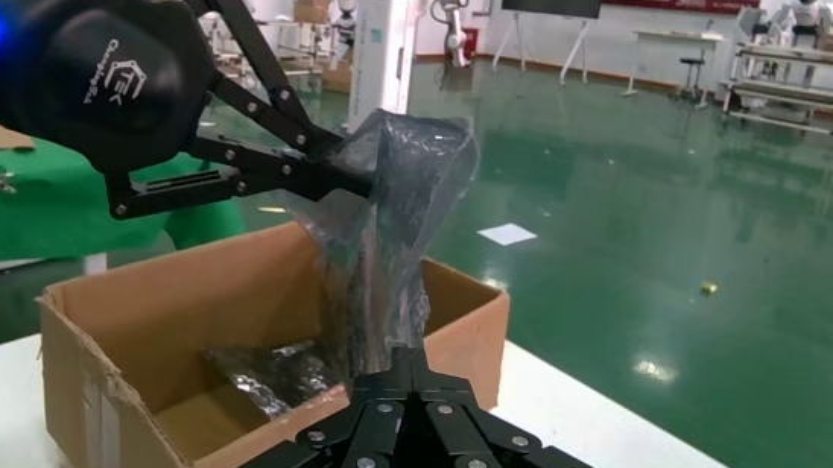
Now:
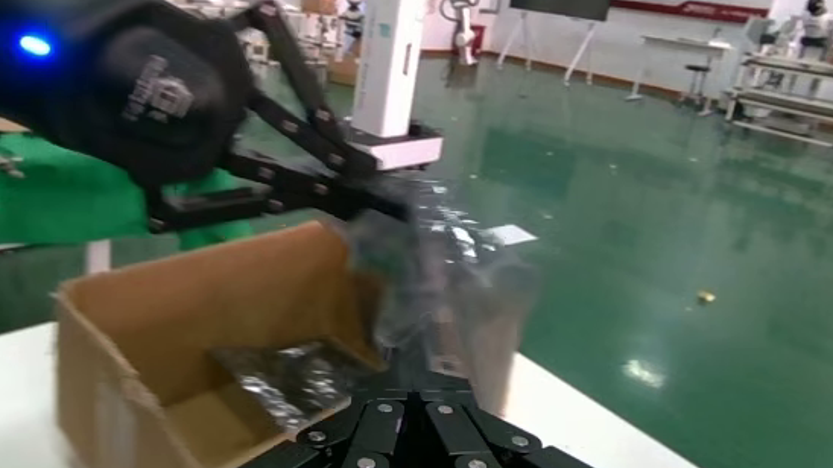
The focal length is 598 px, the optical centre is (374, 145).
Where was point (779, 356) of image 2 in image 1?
[785, 344]
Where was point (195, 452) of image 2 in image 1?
[188, 452]
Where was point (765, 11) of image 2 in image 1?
[756, 1]
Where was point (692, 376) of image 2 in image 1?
[698, 367]
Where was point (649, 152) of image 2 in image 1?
[647, 147]
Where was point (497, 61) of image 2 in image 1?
[492, 63]
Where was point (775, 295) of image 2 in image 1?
[779, 283]
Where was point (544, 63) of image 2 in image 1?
[539, 62]
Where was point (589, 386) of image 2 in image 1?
[595, 382]
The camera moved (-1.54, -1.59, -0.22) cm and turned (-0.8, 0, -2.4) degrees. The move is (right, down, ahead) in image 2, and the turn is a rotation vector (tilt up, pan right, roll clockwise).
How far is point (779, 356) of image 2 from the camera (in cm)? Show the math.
Same point in image 1: (785, 344)
Lens distortion: small
Corrected for the turn = (785, 344) rotated by (0.8, 0, 2.4) degrees = (775, 352)
Parallax in x = 775 − 779 = -4 px, too small to triangulate
Depth by eye ≈ 219.2 cm
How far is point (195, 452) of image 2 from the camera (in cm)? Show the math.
Same point in image 1: (188, 452)
Lens distortion: small
Corrected for the turn = (188, 452) rotated by (0.8, 0, 2.4) degrees = (177, 434)
Parallax in x = 177 − 195 = -18 px
Pixels from centre = 177 − 374 = -197 px
Depth = (focal length × move right − pixels from centre × move ahead) / parallax = (598 × (-1.54) − (-197) × (-0.22)) / (-18) = (-920.92 − 43.34) / (-18) = -964.26 / (-18) = 53.6 cm
